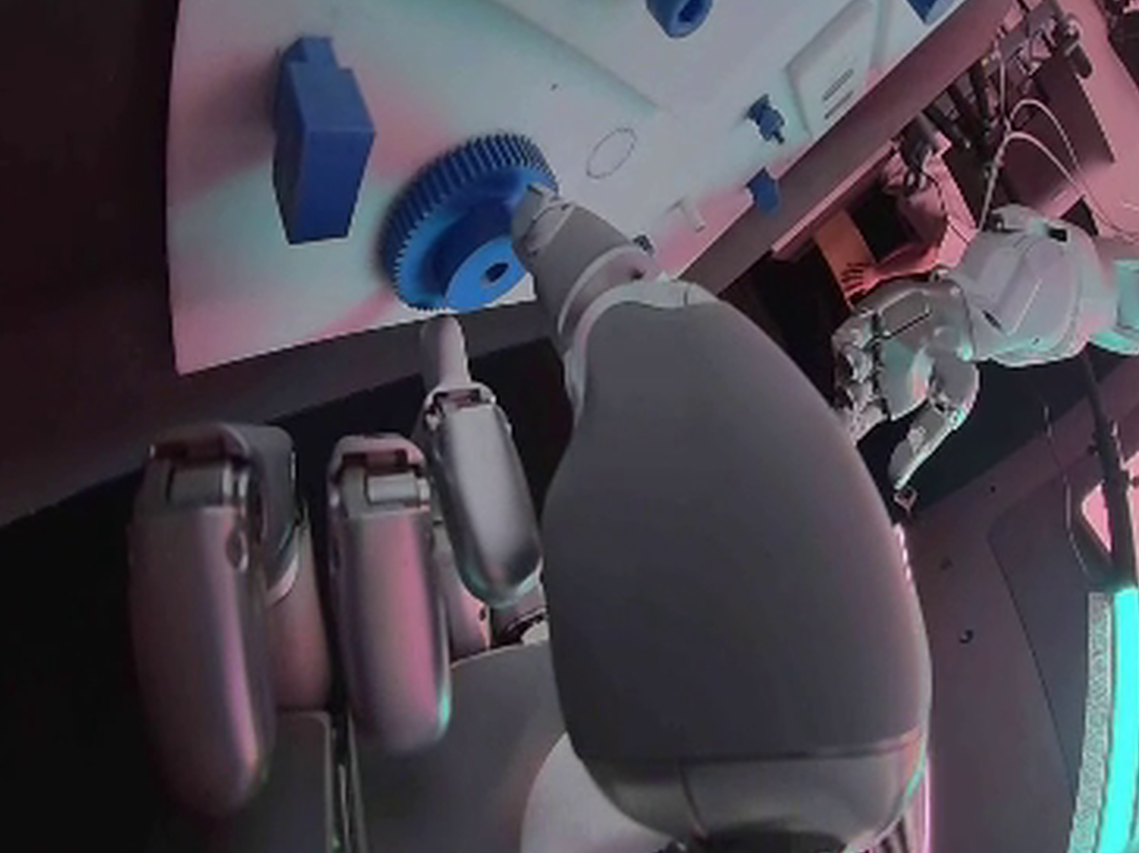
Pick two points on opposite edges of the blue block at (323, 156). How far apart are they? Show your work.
Physical size ≈ 3.2 cm
Endpoints: (318, 35), (328, 239)
Size in pixels = √((328 − 318)² + (239 − 35)²) = 204 px
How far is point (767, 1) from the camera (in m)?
0.10
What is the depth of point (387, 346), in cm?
19.8
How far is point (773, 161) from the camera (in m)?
0.28
